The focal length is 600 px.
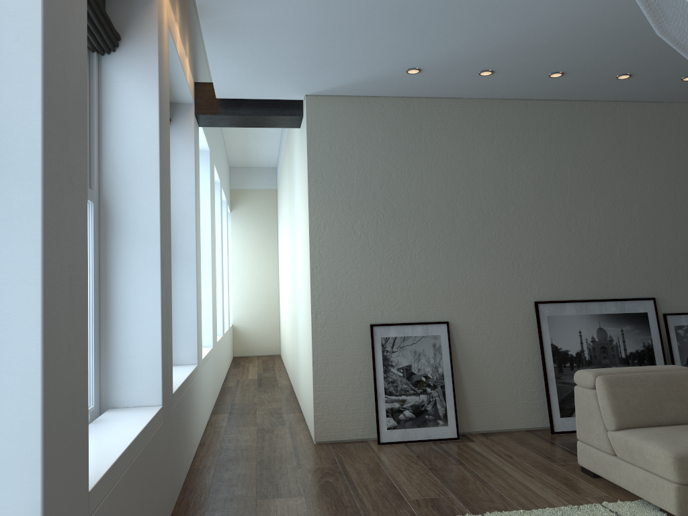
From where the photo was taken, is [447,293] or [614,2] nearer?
[614,2]

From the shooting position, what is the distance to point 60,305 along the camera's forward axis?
1602mm

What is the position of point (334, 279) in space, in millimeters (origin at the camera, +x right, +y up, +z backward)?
(-78, -188, -5137)

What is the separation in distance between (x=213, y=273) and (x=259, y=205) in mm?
5484

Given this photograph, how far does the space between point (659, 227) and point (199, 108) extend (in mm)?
4396

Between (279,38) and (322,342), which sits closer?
(279,38)

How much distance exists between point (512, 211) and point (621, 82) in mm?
1407

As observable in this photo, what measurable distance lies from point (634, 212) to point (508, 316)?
1.58 m

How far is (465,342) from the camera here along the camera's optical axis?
5.27 meters

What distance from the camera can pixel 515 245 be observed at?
212 inches

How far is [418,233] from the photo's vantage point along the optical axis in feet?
17.3

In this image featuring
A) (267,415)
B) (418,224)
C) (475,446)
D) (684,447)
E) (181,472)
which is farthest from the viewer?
(267,415)

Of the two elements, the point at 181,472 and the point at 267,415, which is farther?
the point at 267,415

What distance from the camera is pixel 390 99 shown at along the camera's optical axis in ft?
17.4

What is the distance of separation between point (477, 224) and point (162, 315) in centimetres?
307

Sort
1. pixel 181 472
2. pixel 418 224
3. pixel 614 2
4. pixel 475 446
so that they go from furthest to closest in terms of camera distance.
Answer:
pixel 418 224
pixel 475 446
pixel 181 472
pixel 614 2

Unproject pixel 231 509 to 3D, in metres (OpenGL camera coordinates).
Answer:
(-0.67, -1.49, -3.54)

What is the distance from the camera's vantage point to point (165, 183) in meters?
3.53

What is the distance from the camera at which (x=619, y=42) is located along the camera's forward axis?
4266mm

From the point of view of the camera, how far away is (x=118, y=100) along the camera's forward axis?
333 cm

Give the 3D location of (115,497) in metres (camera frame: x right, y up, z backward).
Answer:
(-0.83, -0.87, -2.17)

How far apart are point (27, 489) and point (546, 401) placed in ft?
15.5

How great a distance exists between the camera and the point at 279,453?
476cm
